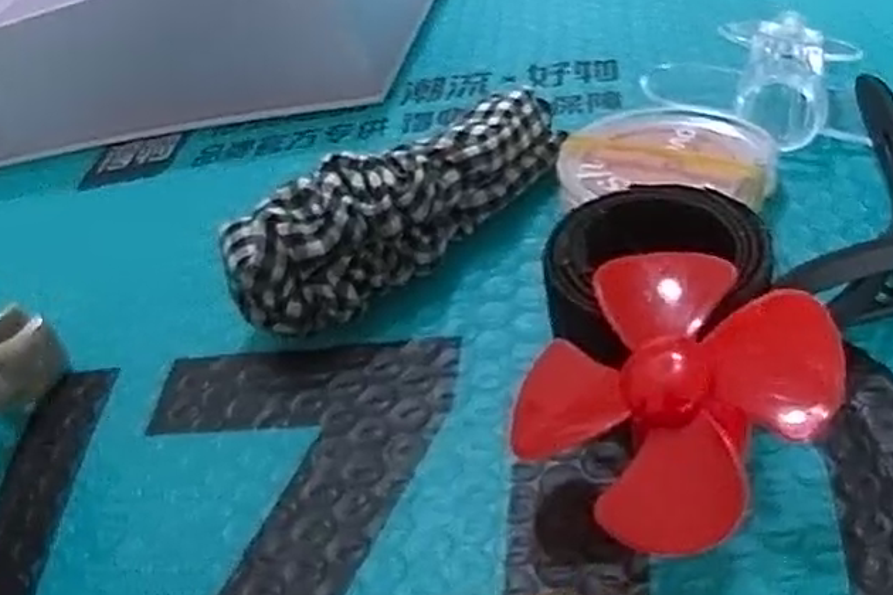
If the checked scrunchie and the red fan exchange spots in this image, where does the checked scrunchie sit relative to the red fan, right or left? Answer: Right.
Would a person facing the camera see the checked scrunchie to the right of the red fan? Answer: Yes.
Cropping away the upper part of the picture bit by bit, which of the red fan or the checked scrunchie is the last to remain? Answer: The red fan.
